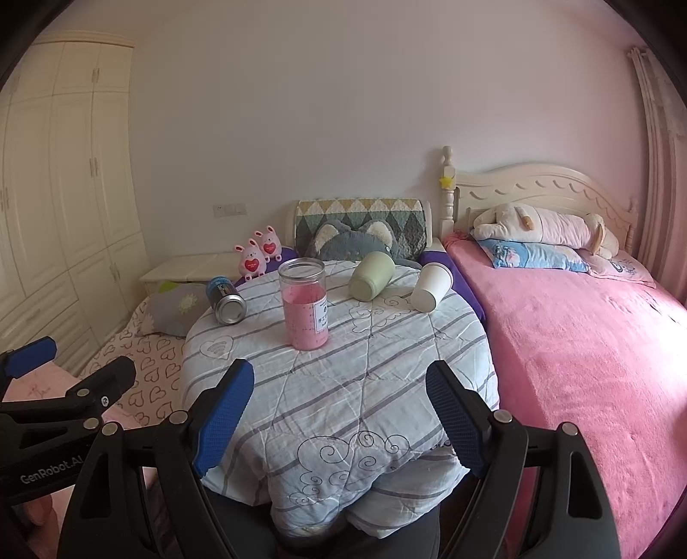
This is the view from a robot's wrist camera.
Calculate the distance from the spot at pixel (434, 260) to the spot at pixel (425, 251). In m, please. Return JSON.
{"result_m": 0.117}
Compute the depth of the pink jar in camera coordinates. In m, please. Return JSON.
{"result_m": 0.384}
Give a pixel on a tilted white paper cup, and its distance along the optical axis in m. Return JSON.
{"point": [431, 285], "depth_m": 0.485}
